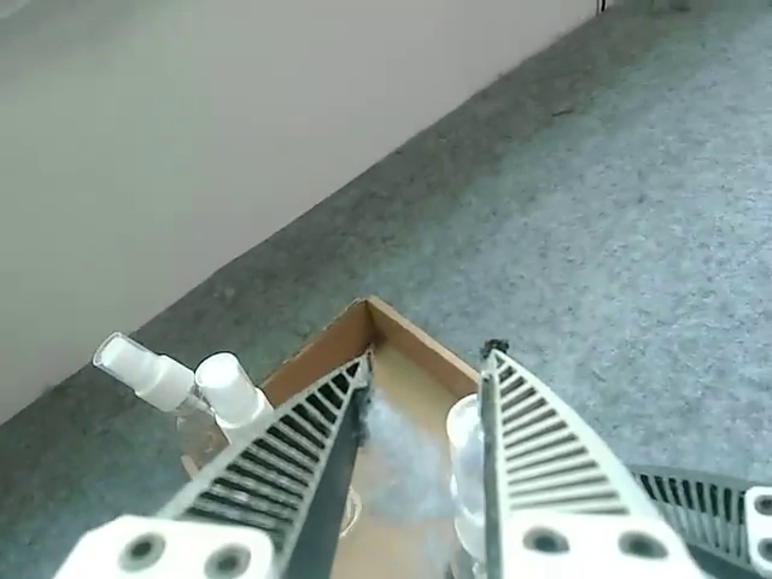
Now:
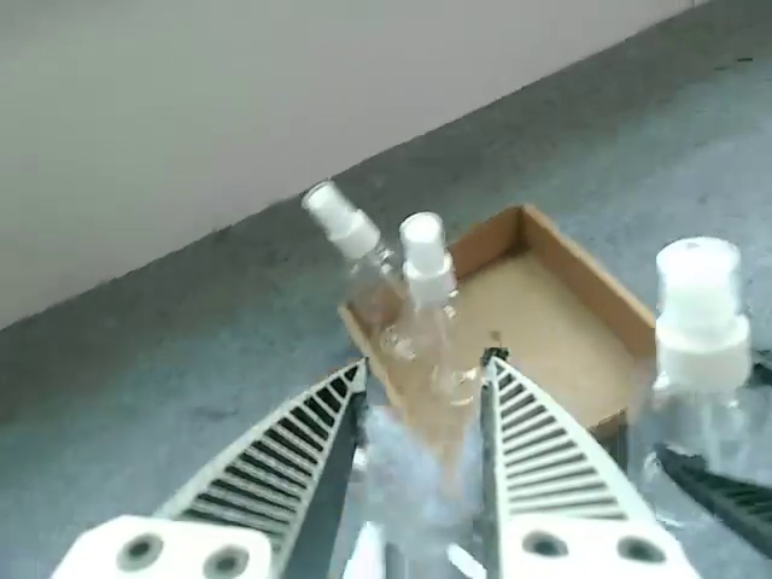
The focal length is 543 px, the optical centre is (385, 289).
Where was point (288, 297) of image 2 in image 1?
[140, 444]
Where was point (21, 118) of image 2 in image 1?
out of view
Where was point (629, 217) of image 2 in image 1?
[479, 288]
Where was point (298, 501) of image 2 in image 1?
on the gripper
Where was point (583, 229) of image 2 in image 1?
[438, 308]
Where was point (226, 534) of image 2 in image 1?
on the gripper
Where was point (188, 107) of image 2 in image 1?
out of view
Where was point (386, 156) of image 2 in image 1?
[235, 262]
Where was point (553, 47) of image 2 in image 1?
[382, 127]
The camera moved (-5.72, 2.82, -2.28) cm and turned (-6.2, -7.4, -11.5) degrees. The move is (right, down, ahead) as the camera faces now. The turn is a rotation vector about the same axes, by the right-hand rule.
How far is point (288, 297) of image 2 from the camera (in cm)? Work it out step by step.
In image 1: (140, 444)
Lens distortion: small
Corrected for the turn = (140, 444) rotated by (6.2, 7.4, 11.5) degrees = (206, 335)
Disparity in x = 206 − 288 = -82 px
Pixels from centre = 206 − 385 = -179 px
Depth = (focal length × move right − pixels from centre × move ahead) ÷ disparity = (543 × (-5.72) − (-179) × (-2.28)) ÷ (-82) = (-3105.96 − 408.12) ÷ (-82) = -3514.08 ÷ (-82) = 42.9 cm
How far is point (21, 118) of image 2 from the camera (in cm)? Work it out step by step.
In image 1: out of view, so can't triangulate
Depth by eye ≈ 38.3 cm
